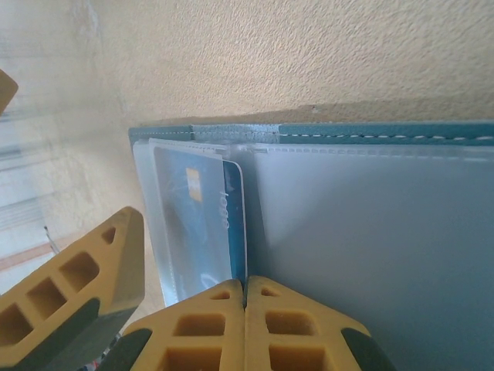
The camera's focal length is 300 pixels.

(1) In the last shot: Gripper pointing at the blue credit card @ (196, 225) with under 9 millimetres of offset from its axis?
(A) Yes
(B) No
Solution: (B) No
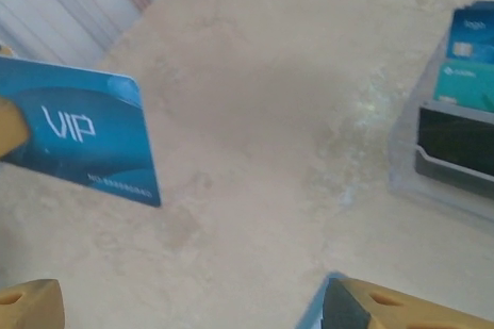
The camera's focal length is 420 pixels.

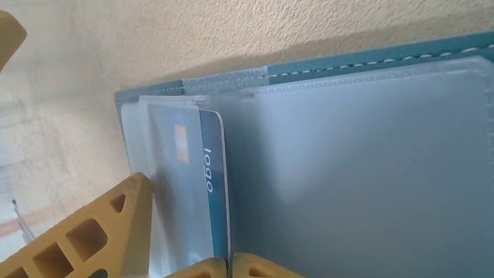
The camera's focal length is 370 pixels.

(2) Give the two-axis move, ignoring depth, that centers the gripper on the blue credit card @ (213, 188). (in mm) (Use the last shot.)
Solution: 5 millimetres left, 16 millimetres up.
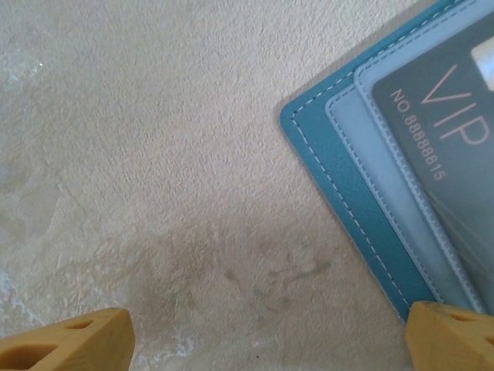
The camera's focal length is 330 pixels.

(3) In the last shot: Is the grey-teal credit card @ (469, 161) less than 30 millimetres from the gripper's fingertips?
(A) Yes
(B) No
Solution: (B) No
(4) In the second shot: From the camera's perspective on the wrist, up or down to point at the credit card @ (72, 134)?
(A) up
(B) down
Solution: (A) up
